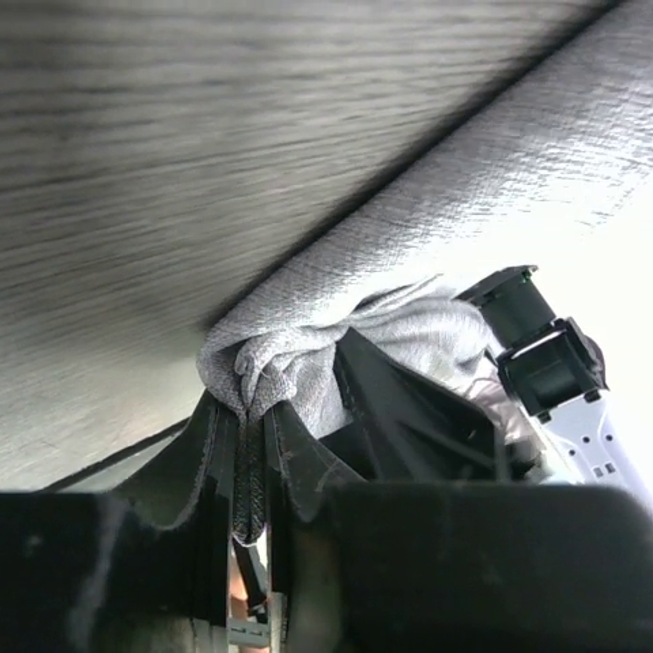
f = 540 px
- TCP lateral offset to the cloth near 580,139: Right by 54 mm.
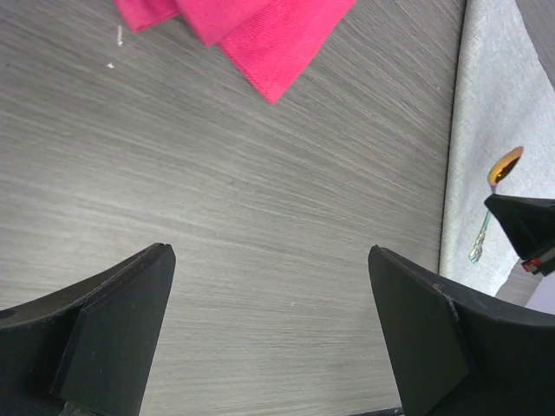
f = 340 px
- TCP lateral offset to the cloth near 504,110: Right by 278 mm.
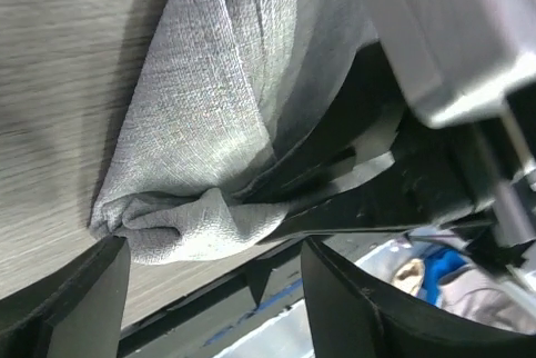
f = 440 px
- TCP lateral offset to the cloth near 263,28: Right by 16 mm.
